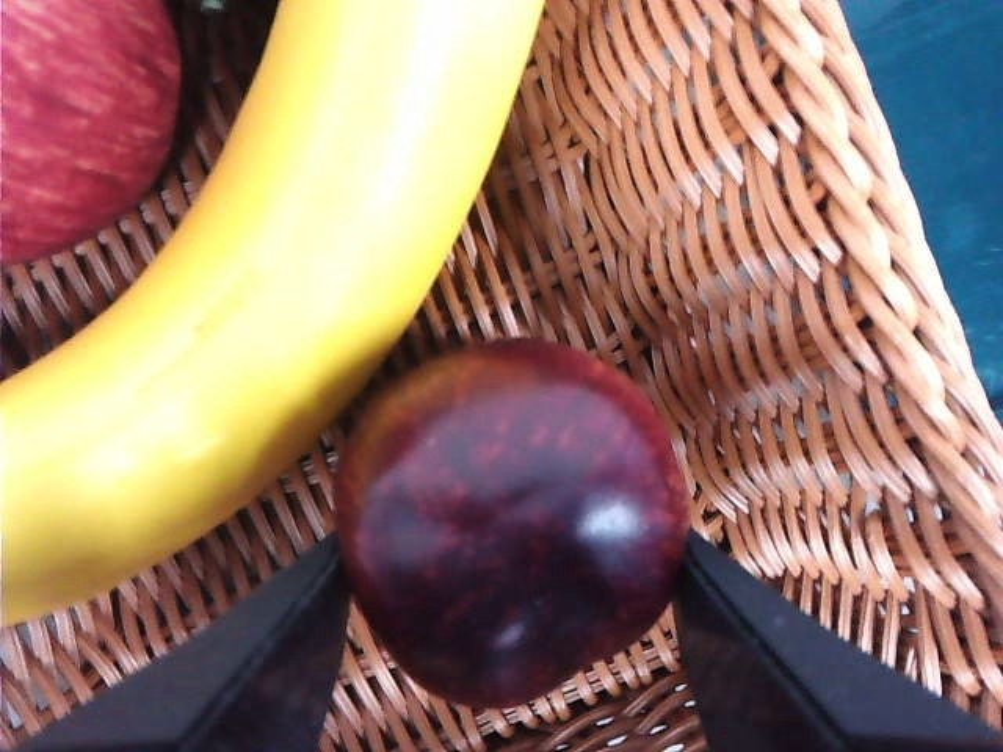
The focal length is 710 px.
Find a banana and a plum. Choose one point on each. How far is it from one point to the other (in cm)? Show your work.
Banana: pixel (267, 282), depth ≈ 11.2 cm
Plum: pixel (514, 520), depth ≈ 9.6 cm
Gap across the image ≈ 5.2 cm
Depth gap = 11.2 - 9.6 = 1.6 cm
Straight-line distance = sqrt(gap across the image^2 + depth gap^2) = sqrt(5.2^2 + 1.6^2) = 5.4 cm
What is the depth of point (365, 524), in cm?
10.0
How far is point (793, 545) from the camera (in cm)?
14.5
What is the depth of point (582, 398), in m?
0.104
